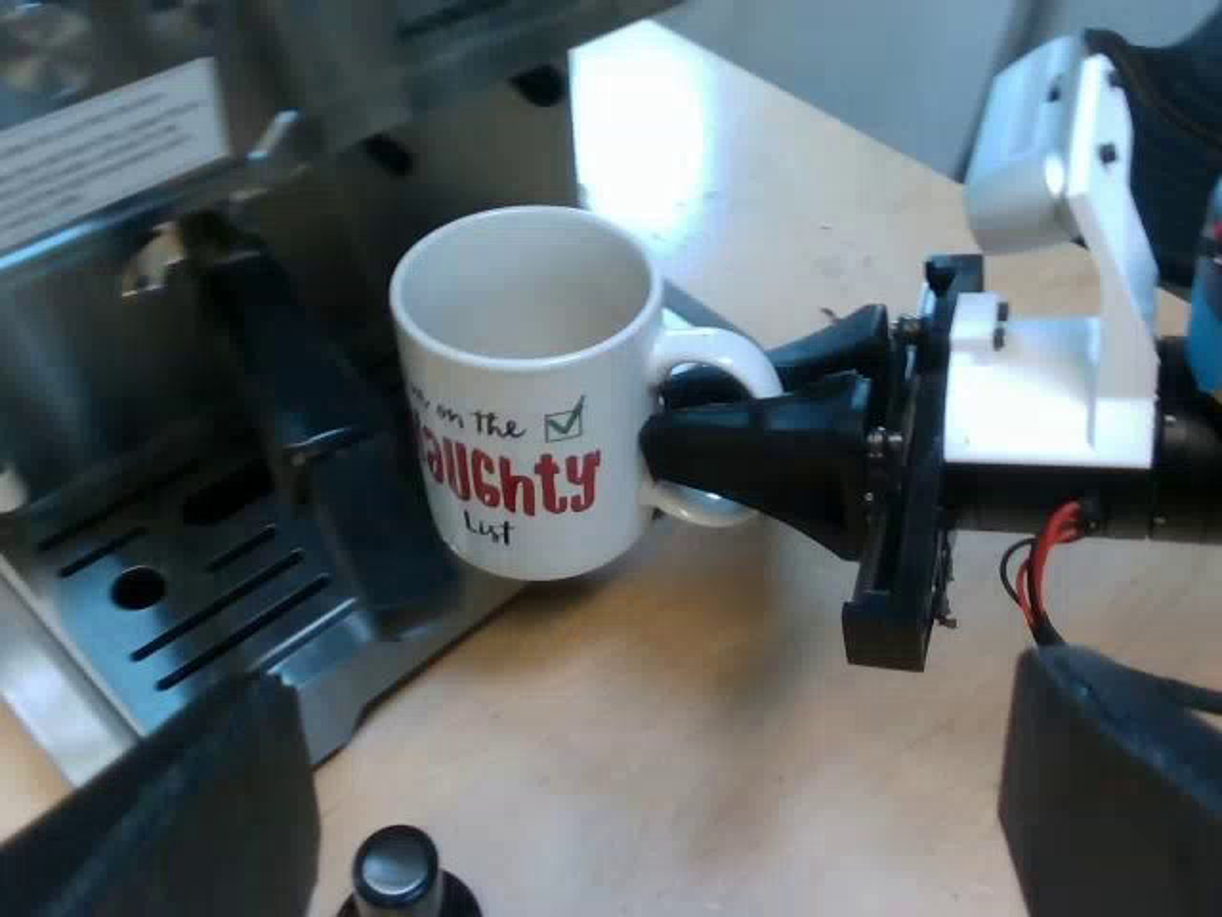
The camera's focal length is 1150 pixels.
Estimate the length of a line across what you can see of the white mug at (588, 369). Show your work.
Real size ≈ 11.5 cm
Endpoints: (556, 207), (626, 553)
Size in pixels = √((626 − 556)² + (553 − 207)²) = 353 px
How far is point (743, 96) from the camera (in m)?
0.76
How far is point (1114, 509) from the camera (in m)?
0.31
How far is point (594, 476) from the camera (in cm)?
34.8
